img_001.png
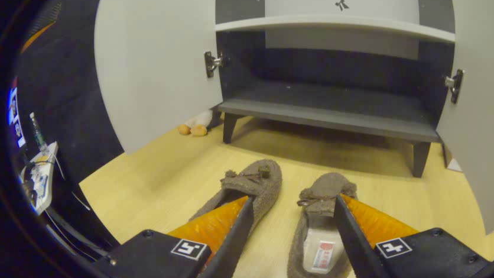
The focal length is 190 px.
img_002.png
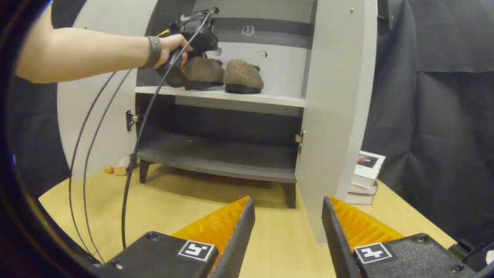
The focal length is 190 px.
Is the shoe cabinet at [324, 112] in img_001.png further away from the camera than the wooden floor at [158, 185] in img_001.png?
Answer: No
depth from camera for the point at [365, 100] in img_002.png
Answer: Roughly 0.159 metres
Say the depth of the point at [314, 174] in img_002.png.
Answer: Roughly 0.282 metres
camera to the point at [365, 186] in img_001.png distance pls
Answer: Roughly 0.285 metres
